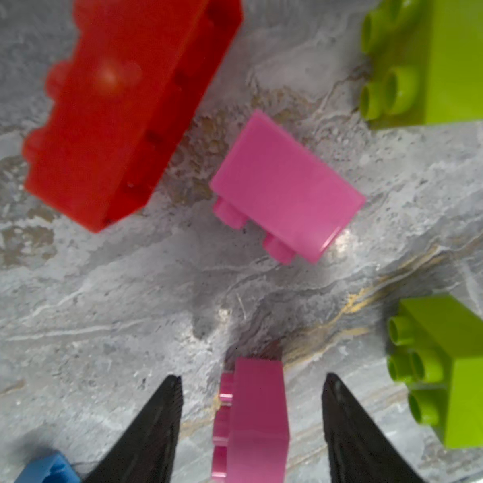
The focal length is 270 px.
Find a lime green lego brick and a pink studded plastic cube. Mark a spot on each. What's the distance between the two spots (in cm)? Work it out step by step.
Lime green lego brick: pixel (460, 366), depth ~ 7.5 cm
Pink studded plastic cube: pixel (275, 186), depth ~ 6.2 cm
Difference across the image ~ 6.9 cm
Depth difference = 7.5 - 6.2 = 1.3 cm
Straight-line distance = sqrt(difference across the image**2 + depth difference**2) = sqrt(6.9**2 + 1.3**2) = 7.0 cm
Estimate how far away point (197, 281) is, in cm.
10.3
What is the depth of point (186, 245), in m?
0.10
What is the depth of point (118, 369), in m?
0.12
